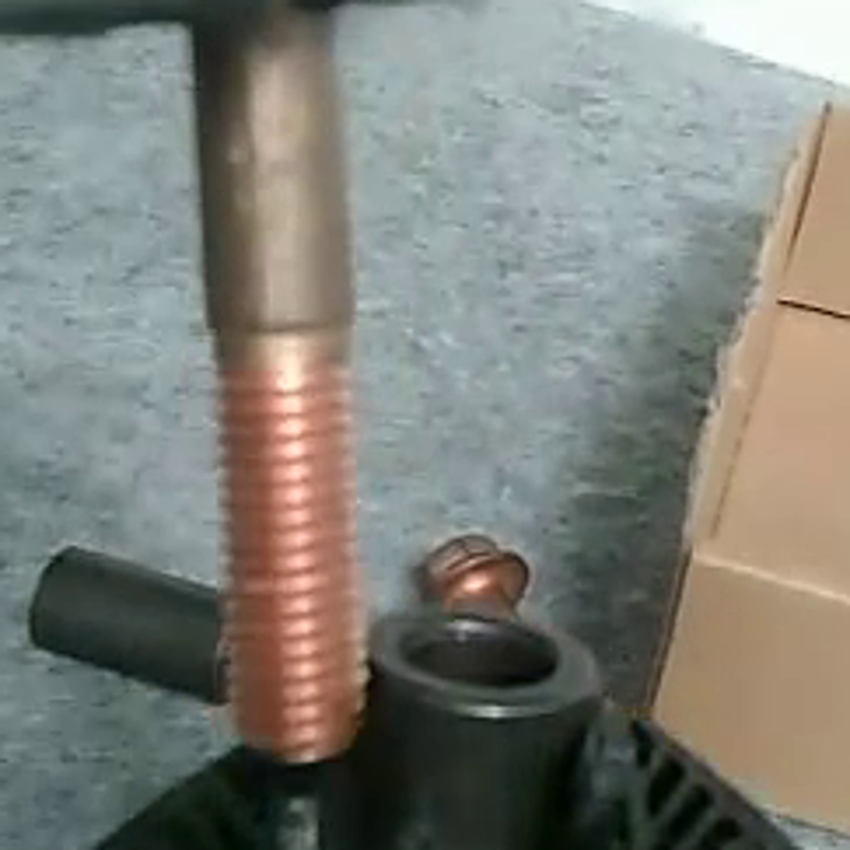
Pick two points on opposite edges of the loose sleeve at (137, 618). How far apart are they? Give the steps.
Real size ≈ 1.7 cm
Edges: (121, 673), (152, 573)
Size in pixels = √((152 − 121)² + (673 − 573)²) = 105 px
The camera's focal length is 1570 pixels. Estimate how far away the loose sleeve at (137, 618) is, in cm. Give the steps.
Distance from the camera = focal length × real size / size in pixels = 1570 × 1.7 / 105 = 25.4 cm
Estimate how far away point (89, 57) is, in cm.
42.4
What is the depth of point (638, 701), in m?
0.269
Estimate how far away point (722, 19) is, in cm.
47.4
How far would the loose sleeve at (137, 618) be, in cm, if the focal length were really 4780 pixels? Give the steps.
Distance from the camera = focal length × real size / size in pixels = 4780 × 1.7 / 105 = 77.4 cm
